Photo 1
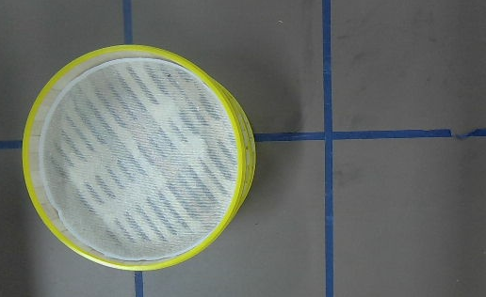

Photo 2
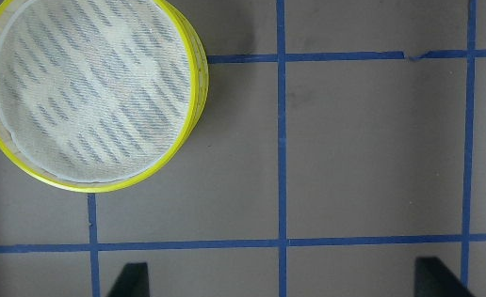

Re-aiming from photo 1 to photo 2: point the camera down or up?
down
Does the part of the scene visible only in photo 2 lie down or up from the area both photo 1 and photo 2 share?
down
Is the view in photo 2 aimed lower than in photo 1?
yes
